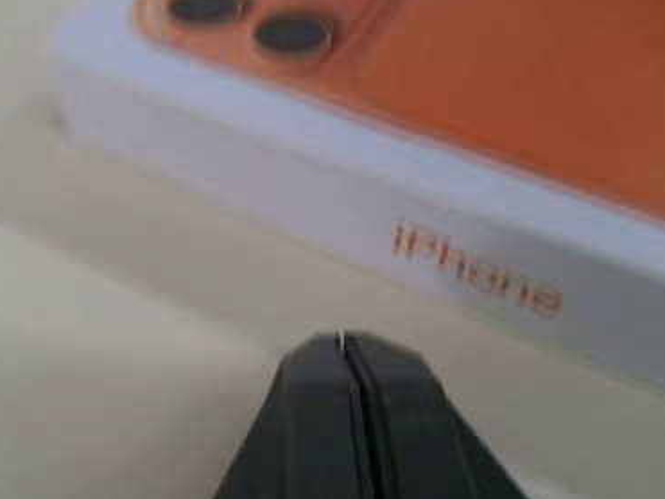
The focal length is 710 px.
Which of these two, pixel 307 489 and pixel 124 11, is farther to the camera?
pixel 124 11

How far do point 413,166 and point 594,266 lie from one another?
0.032 m

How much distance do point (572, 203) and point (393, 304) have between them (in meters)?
0.033

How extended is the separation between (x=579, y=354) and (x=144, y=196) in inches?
3.31

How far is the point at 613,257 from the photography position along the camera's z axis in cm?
10.8

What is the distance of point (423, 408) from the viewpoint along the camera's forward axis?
7.0cm

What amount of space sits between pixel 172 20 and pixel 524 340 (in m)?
0.090

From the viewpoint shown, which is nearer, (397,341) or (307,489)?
(307,489)

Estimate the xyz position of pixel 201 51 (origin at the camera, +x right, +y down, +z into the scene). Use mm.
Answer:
(-25, -38, 136)

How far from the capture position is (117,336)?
11.6 centimetres

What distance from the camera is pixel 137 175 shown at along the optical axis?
0.140 m

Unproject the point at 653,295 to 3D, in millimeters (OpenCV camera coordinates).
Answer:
(48, 7, 108)

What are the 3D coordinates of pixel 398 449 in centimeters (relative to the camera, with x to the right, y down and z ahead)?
(0.6, 1.9, 6.6)

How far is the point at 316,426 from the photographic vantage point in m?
0.069

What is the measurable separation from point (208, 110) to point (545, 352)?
0.072 m

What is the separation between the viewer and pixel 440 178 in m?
0.117

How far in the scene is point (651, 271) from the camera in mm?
107

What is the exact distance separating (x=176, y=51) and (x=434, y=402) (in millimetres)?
93

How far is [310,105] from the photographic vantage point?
128 mm

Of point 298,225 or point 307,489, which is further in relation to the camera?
point 298,225

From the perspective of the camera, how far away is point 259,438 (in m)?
0.071
